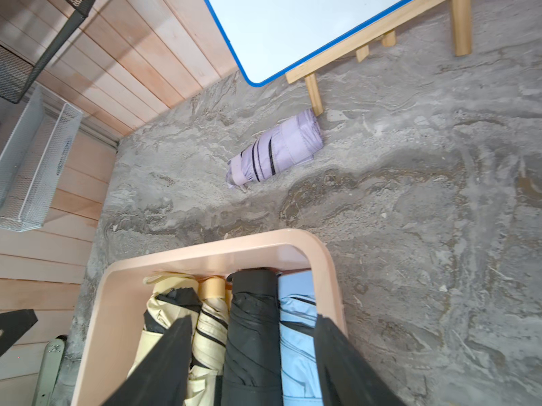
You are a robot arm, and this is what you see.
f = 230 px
### Along the viewing direction, how far away is point (114, 346)? Reply in plain English.
Point (114, 346) appears at a camera distance of 26.7 cm.

### Say the depth of point (231, 219). Reply in plain English.
Point (231, 219) is at a depth of 40.0 cm.

### Using depth, how far is point (231, 219) from point (114, 346)? Reply in plain English.
A string stretched from point (231, 219) to point (114, 346) would measure 22.7 cm.

### I want to know how far point (392, 140) is from the camera. Reply in plain English.
The camera sees point (392, 140) at a depth of 31.0 cm.

